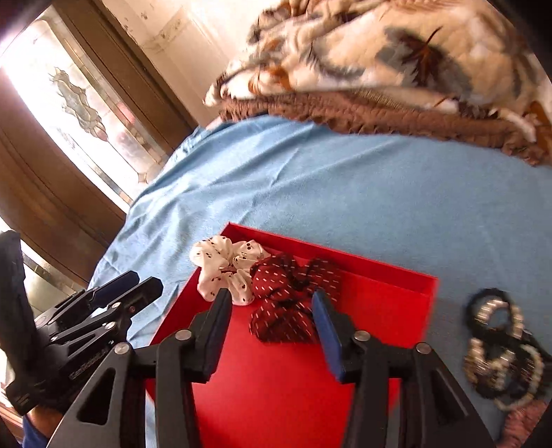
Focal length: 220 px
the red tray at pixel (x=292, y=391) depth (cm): 13.9
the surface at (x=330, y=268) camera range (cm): 18.3
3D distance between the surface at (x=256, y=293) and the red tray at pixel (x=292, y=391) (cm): 9.5
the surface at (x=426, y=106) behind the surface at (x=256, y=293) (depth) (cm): 5.8
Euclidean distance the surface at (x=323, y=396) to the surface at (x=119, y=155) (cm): 107.0
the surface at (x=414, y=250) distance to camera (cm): 18.1
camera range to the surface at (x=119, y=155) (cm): 74.4
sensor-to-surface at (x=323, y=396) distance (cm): 12.8
